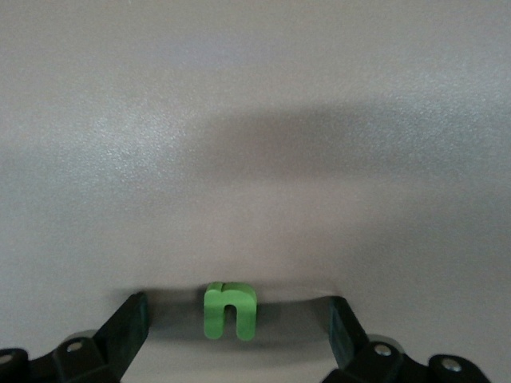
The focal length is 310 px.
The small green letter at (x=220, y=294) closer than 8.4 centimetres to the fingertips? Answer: yes
